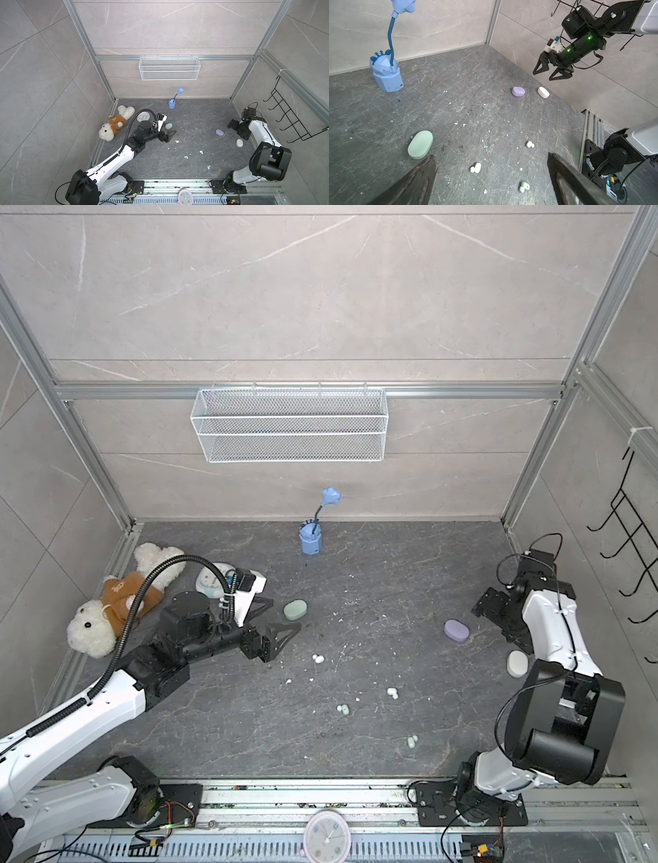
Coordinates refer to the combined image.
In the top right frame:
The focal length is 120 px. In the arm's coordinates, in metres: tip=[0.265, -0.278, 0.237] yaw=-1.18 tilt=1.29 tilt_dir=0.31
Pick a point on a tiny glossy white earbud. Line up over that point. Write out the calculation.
Tiny glossy white earbud: at (476, 167)
Going straight down, the gripper lands at: (464, 202)
Offset right in the picture ≈ 0.016 m
Offset up in the picture ≈ 0.059 m
Picture right, in the arm's axes = (cos(yaw), sin(yaw)) = (cos(-1.18), sin(-1.18)) = (0.381, -0.925)
Picture up, in the arm's axes = (-sin(yaw), cos(yaw)) = (0.925, 0.381)
Move = offset right · picture right + offset up · picture up = 0.016 · (0.381, -0.925) + 0.059 · (0.925, 0.381) = (0.061, 0.008) m
Goal = tip + move = (0.265, -0.278) + (0.061, 0.008) = (0.326, -0.270) m
Length of the move = √(0.061² + 0.008²) = 0.062 m
Lined up before the move (within 0.02 m)? 0.062 ≥ 0.02, so no
